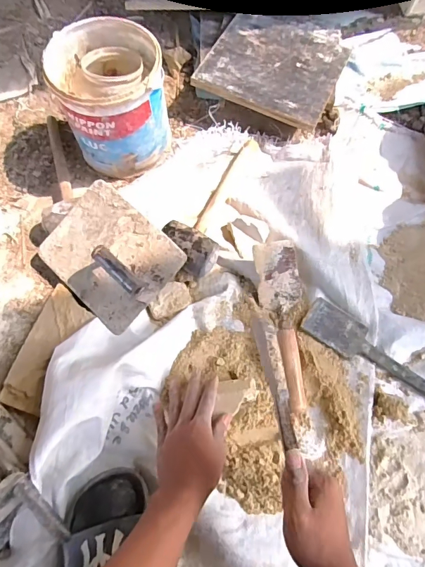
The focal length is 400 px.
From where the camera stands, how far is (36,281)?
679mm

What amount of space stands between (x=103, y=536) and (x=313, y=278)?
1.573 ft

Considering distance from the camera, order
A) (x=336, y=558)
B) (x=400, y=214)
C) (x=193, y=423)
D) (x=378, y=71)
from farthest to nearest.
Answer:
(x=378, y=71) → (x=400, y=214) → (x=193, y=423) → (x=336, y=558)

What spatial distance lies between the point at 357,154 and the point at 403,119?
15.1 cm

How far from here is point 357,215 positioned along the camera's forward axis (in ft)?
2.364

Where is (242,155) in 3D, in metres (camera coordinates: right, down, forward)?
(0.058, -0.246, 0.762)

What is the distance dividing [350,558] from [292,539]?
54 millimetres

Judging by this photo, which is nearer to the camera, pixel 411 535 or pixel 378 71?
pixel 411 535

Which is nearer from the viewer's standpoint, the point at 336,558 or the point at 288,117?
the point at 336,558

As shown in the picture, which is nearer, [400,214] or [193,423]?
[193,423]

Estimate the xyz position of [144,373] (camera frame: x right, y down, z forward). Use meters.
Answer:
(-0.100, 0.133, 0.582)

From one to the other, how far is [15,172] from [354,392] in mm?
727

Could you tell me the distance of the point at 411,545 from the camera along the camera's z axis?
0.531 metres

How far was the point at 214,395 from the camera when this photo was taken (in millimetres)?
559

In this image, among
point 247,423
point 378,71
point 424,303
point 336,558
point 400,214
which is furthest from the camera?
point 378,71

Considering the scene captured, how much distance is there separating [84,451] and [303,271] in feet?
1.430

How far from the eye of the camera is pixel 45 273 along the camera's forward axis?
2.242ft

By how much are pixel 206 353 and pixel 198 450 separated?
169 mm

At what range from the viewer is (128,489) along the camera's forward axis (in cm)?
51.8

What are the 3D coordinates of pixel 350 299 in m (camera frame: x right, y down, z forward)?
(0.226, 0.026, 0.648)

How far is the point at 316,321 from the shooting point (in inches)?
25.18

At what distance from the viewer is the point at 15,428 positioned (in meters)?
0.579

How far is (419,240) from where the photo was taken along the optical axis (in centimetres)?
69.1
